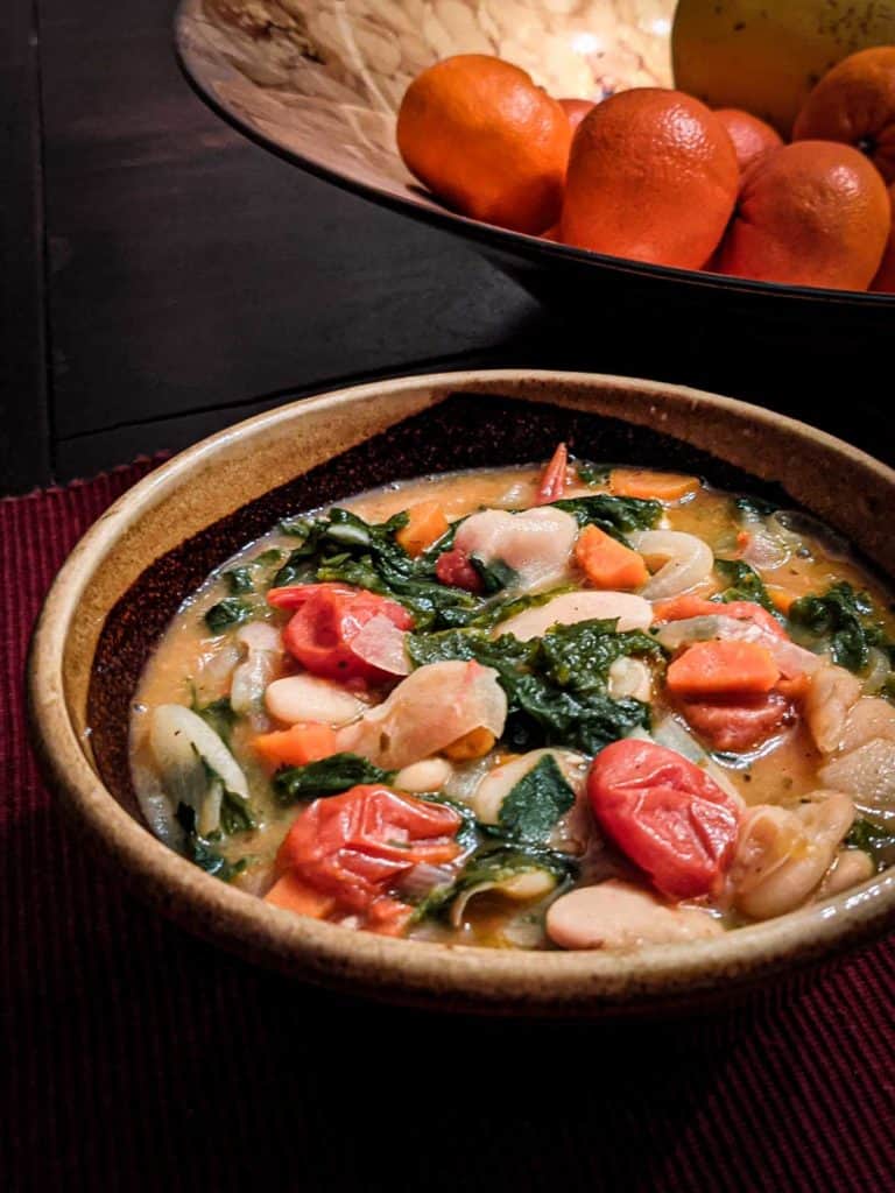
The sliced onion at pixel (429, 713) and the spot at (584, 190): which one is nearer to the camera? Answer in JSON.
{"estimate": "sliced onion at pixel (429, 713)"}
Camera distance of the spot at (661, 721) in centimetres? Answer in JSON.
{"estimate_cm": 31.6}
camera distance: the cooked tomato at pixel (366, 847) less than the spot at (484, 528)? Answer in JSON.
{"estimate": true}
Compute the depth of the sliced carrot at pixel (724, 669) in camera coordinates. Measure in centimetres. Answer in JSON.
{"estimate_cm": 31.5}
Estimate how far from the lens the leafy green at pixel (552, 680) is. Measure in centimetres. Answer in JSON.
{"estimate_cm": 31.5}
